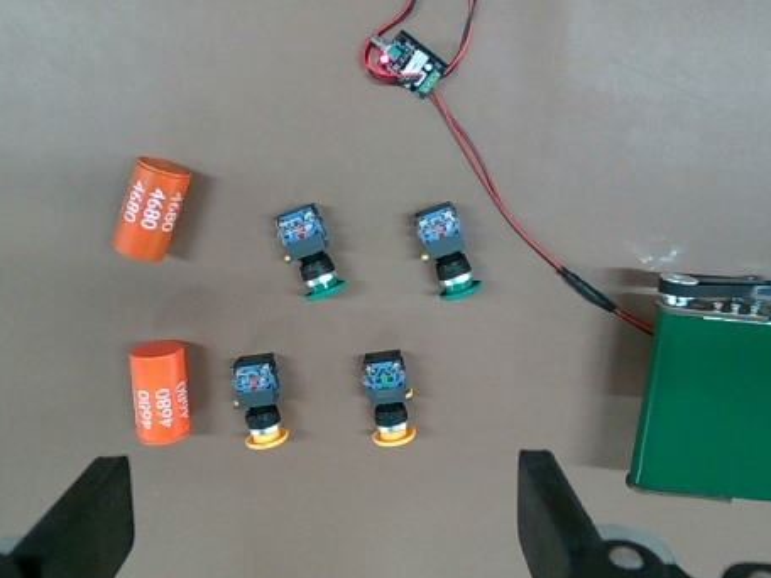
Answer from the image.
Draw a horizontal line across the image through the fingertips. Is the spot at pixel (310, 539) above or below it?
below
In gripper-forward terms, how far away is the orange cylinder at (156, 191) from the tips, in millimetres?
374 millimetres
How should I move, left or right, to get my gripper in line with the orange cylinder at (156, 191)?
left
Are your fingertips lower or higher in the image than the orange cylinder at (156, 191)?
lower
